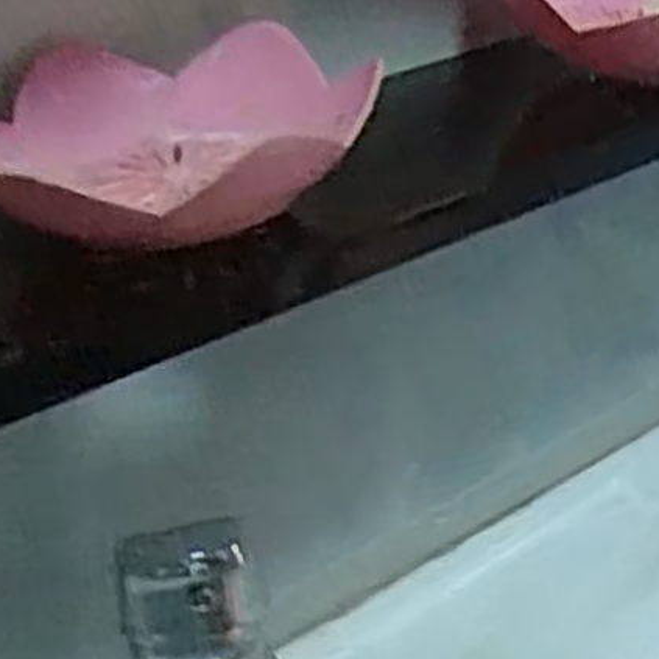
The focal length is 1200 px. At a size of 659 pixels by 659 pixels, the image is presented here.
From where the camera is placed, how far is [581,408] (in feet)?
2.030

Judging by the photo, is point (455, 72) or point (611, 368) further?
point (611, 368)

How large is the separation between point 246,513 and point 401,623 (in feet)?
0.309

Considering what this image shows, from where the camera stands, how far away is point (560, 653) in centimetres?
51.3

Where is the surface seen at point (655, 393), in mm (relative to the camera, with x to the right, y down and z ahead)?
(180, 35, 653)

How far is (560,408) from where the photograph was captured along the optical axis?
0.606m

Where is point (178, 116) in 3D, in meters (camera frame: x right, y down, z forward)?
(-0.043, -0.061, 0.359)

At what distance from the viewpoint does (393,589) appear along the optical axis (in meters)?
0.541

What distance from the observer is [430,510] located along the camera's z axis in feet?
1.816

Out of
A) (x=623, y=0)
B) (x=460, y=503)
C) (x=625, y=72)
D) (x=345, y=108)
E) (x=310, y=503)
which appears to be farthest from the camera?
(x=460, y=503)

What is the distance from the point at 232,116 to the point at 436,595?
27.0 centimetres

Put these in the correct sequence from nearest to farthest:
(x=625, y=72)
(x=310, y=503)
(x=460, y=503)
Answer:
1. (x=625, y=72)
2. (x=310, y=503)
3. (x=460, y=503)

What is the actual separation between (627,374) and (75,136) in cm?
38.6

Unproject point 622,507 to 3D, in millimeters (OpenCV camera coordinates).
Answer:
(147, 89, 591)

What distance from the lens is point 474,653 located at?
514 millimetres

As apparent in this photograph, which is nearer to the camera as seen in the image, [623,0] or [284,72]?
[284,72]

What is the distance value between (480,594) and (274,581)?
0.100m

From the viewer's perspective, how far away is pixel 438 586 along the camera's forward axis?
0.548m

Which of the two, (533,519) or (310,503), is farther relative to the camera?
(533,519)

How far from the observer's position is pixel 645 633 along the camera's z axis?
20.52 inches

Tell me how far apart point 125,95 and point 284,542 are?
0.724 ft

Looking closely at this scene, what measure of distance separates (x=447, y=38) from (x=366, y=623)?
25.0 centimetres

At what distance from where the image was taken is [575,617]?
52.9cm
